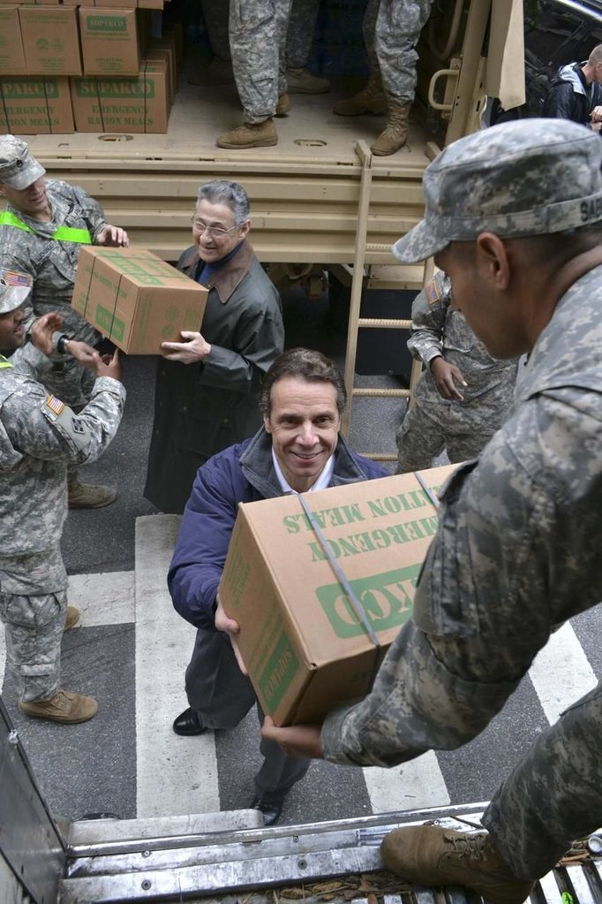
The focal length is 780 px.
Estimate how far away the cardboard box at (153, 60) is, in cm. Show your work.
Opposite edges: (170, 47), (170, 106)
Actual size ≈ 34.5 cm
Size in the image = 106 − 47 = 59 px
Depth = focal length × actual size ÷ size in the image = 780 × 34.5 ÷ 59 = 456.1 cm
